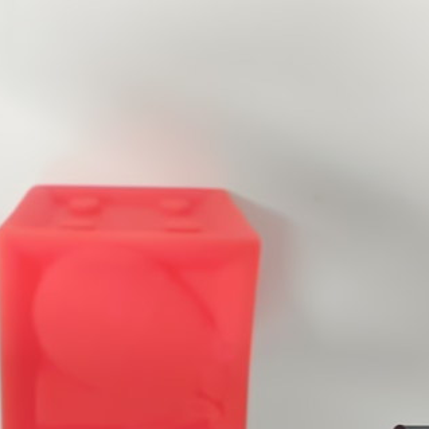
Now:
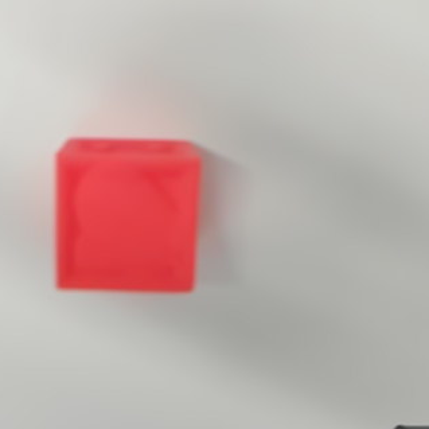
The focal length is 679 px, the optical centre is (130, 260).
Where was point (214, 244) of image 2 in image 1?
[265, 346]
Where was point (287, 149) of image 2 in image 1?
[384, 201]
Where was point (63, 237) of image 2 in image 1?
[14, 375]
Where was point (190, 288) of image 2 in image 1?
out of view
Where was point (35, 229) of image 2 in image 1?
out of view
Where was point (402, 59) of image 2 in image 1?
out of view
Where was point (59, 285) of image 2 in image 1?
out of view
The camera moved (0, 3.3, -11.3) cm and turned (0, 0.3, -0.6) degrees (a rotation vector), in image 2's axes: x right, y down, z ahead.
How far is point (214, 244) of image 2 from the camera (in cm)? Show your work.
Same point in image 1: (265, 346)
Lens distortion: small
With the camera's turn undone = (265, 346) rotated by (0, -0.3, 0.6) degrees = (260, 347)
Parallax in y = 347 - 244 = 103 px
Pixels from centre = 347 - 260 = 87 px
Depth = (focal length * move down - pixels from centre * move ahead) / parallax = (679 * 3.3 - 87 * (-11.3)) / 103 = (2240.7 - (-983.1)) / 103 = 3223.8 / 103 = 31.3 cm
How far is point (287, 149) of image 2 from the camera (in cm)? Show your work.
Same point in image 1: (384, 201)
Lens distortion: small
With the camera's turn undone = (384, 201) rotated by (0, -0.3, 0.6) degrees = (381, 204)
Parallax in x = 381 - 287 = 94 px
Pixels from centre = 381 - 130 = 251 px
Depth = (focal length * move right - pixels from centre * move ahead) / parallax = (679 * 0 - 251 * (-11.3)) / 94 = (0 - (-2836.3)) / 94 = 2836.3 / 94 = 30.2 cm
